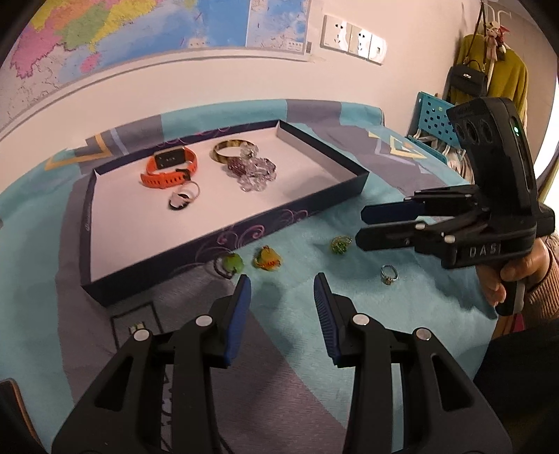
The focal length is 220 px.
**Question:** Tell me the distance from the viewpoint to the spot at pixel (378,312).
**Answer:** 5.8 inches.

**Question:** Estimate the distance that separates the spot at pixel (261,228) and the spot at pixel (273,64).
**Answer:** 14.4 inches.

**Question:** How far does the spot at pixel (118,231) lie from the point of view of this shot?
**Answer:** 6.6 inches.

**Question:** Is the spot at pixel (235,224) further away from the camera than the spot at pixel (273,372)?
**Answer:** Yes.

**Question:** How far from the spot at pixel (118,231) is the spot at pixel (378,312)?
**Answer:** 9.6 inches.

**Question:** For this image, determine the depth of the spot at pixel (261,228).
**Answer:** 6.9 inches.

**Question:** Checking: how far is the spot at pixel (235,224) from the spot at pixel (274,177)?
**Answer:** 4.6 inches.

